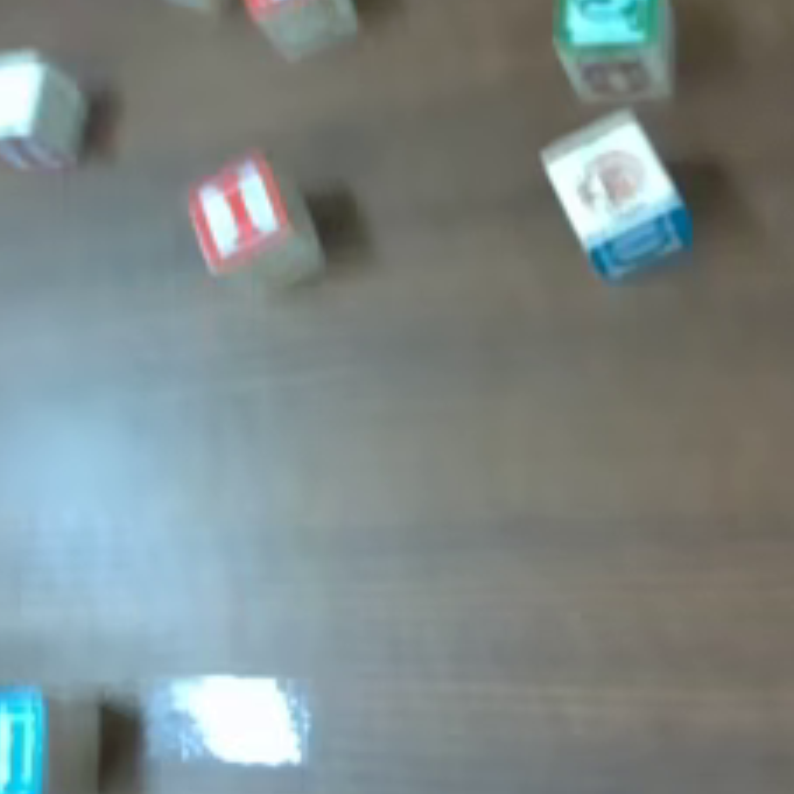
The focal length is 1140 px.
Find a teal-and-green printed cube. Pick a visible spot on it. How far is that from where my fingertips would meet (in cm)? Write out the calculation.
Where the fingertips would meet: pixel (343, 657), depth: about 9.5 cm
Teal-and-green printed cube: pixel (617, 22), depth: about 34.0 cm
Ahead = object depth - fingertip depth = 34.0 - 9.5 = 24.5 cm
Right of the fingertips: about 8.1 cm
Down from the fingertips: about -10.0 cm
Straight-line distance = sqrt(ahead^2 + right^2 + down^2) = sqrt(24.5^2 + 8.1^2 + (-10.0)^2) = 27.7 cm
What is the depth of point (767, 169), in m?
0.335
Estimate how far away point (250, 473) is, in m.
0.364
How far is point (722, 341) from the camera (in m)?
0.322
